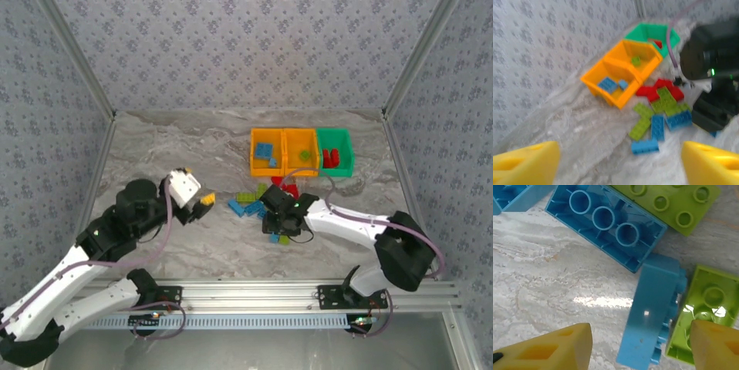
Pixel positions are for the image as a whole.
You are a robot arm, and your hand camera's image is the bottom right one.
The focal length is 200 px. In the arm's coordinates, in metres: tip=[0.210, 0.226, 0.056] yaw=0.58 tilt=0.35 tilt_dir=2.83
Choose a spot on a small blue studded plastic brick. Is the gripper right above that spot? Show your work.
Small blue studded plastic brick: pixel (650, 311)
Where the gripper would land: (645, 318)
Gap right in the picture ≈ 0.004 m
Gap up in the picture ≈ 0.004 m
Picture right, in the arm's axes = (cos(yaw), sin(yaw)) = (cos(0.58), sin(0.58)) = (0.836, 0.548)
Picture up, in the arm's axes = (-sin(yaw), cos(yaw)) = (-0.548, 0.836)
Move = gap right × picture right + gap up × picture up = 0.004 × (0.836, 0.548) + 0.004 × (-0.548, 0.836) = (0.001, 0.006) m
Goal = tip + move = (0.210, 0.226) + (0.001, 0.006) = (0.211, 0.232) m
Length of the move = √(0.001² + 0.006²) = 0.006 m
Lined up (within 0.02 m)? 0.006 < 0.02, so yes
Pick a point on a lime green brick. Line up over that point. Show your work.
Lime green brick: pixel (708, 306)
Where the gripper would land: (645, 318)
Gap right in the picture ≈ 0.035 m
Gap up in the picture ≈ 0.000 m
Picture right, in the arm's axes = (cos(yaw), sin(yaw)) = (cos(0.58), sin(0.58)) = (0.836, 0.548)
Picture up, in the arm's axes = (-sin(yaw), cos(yaw)) = (-0.548, 0.836)
Move = gap right × picture right + gap up × picture up = 0.035 × (0.836, 0.548) + 0.000 × (-0.548, 0.836) = (0.029, 0.019) m
Goal = tip + move = (0.210, 0.226) + (0.029, 0.019) = (0.239, 0.245) m
Length of the move = √(0.029² + 0.019²) = 0.035 m
Lined up already (within 0.02 m)? 0.035 ≥ 0.02, so no
